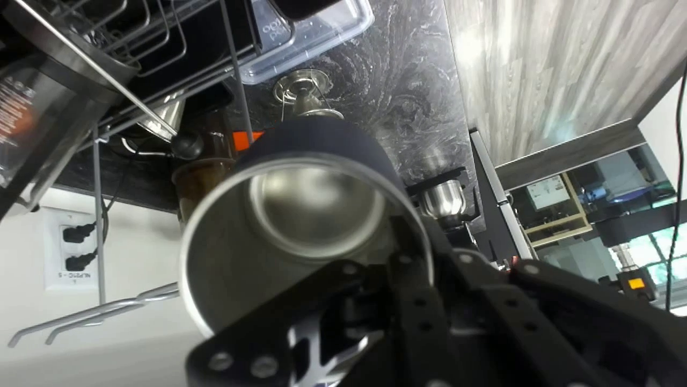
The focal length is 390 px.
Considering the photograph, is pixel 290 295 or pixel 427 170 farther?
pixel 427 170

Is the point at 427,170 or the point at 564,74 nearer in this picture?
the point at 427,170

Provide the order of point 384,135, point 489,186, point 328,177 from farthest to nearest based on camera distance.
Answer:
point 489,186, point 384,135, point 328,177

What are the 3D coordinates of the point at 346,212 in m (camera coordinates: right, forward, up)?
(0.002, 0.216, -0.009)

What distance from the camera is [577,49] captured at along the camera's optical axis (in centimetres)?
265.2

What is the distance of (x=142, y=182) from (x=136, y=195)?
0.111 ft

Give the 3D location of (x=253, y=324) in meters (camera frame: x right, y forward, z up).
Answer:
(-0.022, 0.095, -0.031)

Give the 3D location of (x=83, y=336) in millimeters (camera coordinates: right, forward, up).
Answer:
(-362, 550, -196)

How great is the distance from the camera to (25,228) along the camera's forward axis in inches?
20.92

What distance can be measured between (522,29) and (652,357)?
8.494ft

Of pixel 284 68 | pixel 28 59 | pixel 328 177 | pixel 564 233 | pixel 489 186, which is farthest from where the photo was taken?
pixel 564 233

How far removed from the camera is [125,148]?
2.234 ft

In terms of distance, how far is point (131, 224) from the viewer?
0.705m

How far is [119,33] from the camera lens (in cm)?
39.2

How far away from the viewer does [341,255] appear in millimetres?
215

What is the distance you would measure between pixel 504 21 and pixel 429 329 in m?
2.469

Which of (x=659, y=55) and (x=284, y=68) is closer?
(x=284, y=68)

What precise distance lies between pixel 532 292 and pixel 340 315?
2.24 inches

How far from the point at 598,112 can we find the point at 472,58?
2.301 meters

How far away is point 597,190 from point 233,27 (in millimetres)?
5552

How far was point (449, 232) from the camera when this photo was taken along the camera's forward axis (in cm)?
154.0

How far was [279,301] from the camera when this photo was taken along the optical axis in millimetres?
104

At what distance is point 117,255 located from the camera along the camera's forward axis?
65.4 centimetres
